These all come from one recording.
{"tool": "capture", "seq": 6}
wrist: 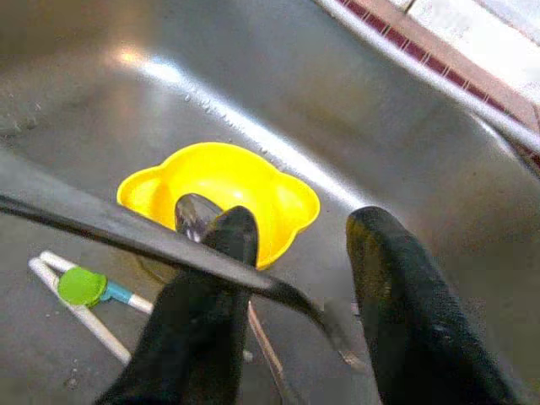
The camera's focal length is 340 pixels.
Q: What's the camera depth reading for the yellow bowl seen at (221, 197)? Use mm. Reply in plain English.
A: Around 251 millimetres.
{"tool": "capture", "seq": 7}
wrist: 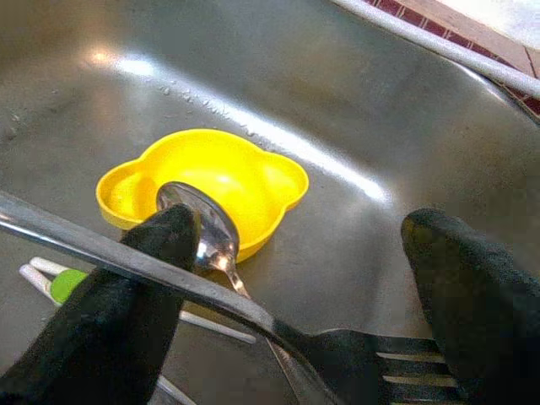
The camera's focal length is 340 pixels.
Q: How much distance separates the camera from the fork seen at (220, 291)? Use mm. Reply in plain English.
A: The depth is 64 millimetres.
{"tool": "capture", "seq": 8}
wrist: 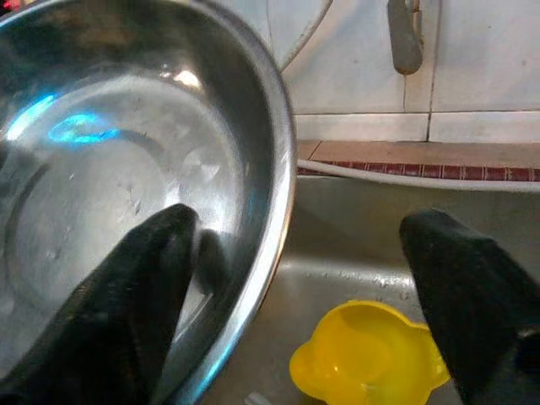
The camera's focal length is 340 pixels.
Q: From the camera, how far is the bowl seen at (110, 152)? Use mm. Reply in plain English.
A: That's 139 millimetres.
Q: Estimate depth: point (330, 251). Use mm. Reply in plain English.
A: Depth: 436 millimetres.
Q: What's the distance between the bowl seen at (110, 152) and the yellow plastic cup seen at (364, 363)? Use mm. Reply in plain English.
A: About 296 millimetres apart.
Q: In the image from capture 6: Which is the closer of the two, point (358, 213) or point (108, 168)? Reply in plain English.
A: Point (358, 213) sits closer.
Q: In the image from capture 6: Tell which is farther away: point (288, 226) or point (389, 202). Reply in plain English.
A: Point (389, 202), I'd say.
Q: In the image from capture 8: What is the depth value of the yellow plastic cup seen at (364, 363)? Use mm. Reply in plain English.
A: Around 318 millimetres.
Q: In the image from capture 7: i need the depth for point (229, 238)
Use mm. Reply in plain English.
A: 204 millimetres.
